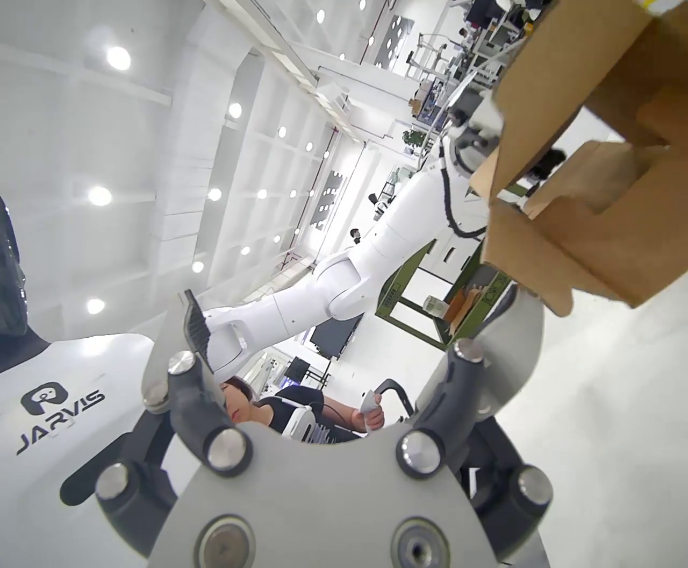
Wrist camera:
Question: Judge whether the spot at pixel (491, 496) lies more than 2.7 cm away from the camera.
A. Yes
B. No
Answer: A.

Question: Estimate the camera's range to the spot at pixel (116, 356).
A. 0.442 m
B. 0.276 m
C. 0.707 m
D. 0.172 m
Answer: B.

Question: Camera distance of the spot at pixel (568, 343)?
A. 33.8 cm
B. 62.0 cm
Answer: A.

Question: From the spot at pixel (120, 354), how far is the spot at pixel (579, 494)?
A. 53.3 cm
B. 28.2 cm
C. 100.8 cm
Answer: A.

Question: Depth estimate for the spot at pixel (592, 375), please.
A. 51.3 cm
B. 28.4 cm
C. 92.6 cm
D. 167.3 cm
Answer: B.

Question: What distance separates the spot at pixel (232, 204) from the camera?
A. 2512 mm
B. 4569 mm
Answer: B.

